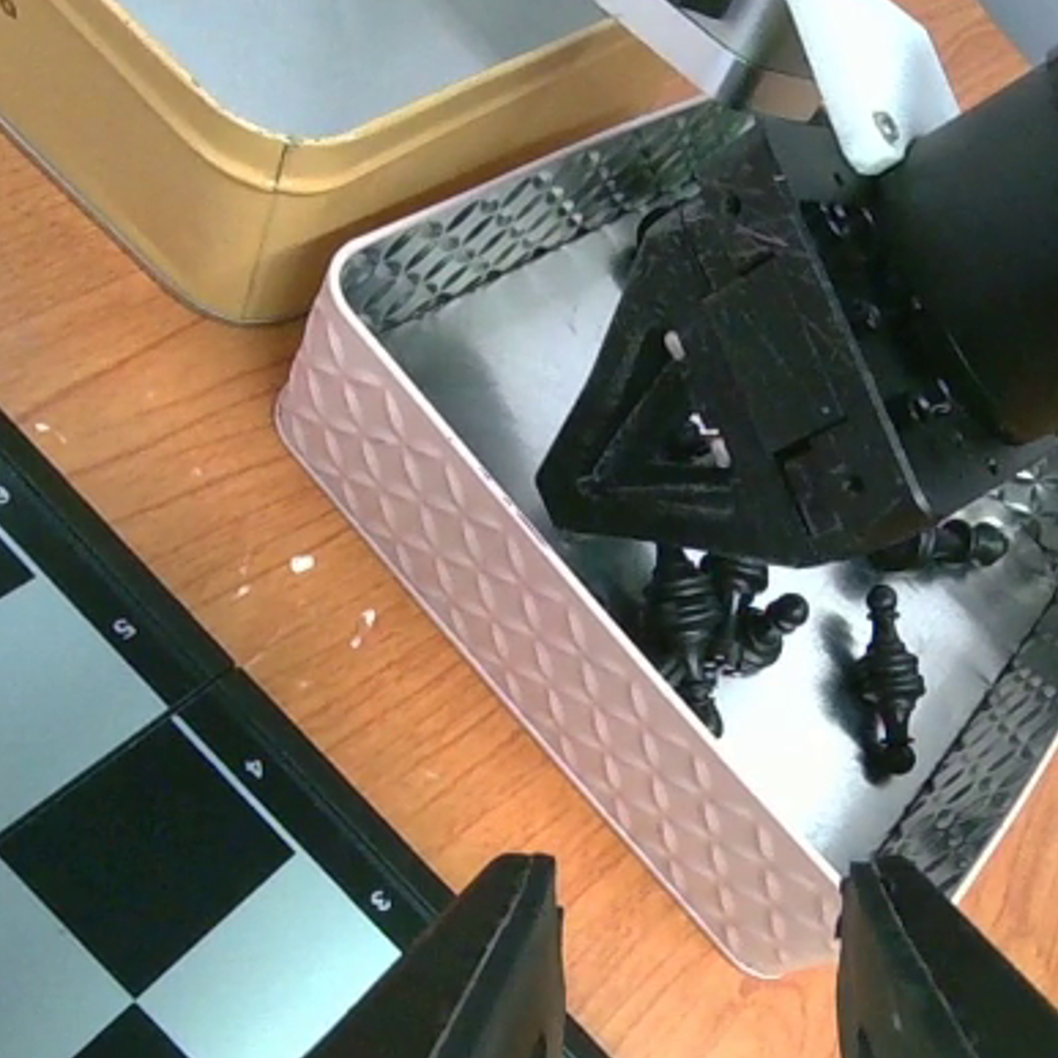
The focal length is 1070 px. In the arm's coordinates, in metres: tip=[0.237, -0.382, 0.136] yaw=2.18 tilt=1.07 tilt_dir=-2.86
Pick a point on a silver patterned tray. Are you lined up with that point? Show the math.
Silver patterned tray: at (482, 299)
Where the gripper would land if lowered vertically: (355, 1051)
Offset right in the image ≈ 0.002 m
Offset up in the image ≈ 0.172 m
Image right, in the arm's axes = (cos(yaw), sin(yaw)) = (cos(2.18), sin(2.18)) = (-0.572, 0.820)
Image up, in the arm's axes = (-sin(yaw), cos(yaw)) = (-0.820, -0.572)
Move = offset right × image right + offset up × image up = 0.002 × (-0.572, 0.820) + 0.172 × (-0.820, -0.572) = (-0.142, -0.097) m
Goal = tip + move = (0.237, -0.382) + (-0.142, -0.097) = (0.095, -0.479) m
Distance to move = √((-0.142)² + (-0.097)²) = 0.172 m
Lined up (within 0.02 m)? 0.172 ≥ 0.02, so no
